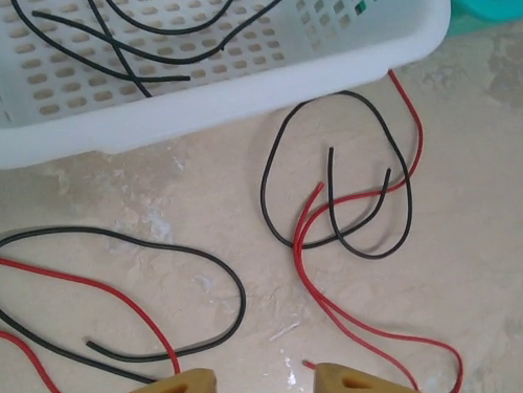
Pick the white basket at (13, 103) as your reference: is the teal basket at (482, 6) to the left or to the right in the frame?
right

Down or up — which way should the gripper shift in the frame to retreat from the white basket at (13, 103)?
down

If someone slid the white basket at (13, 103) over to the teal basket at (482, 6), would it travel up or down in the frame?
up

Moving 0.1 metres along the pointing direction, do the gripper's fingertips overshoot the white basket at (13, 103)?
No

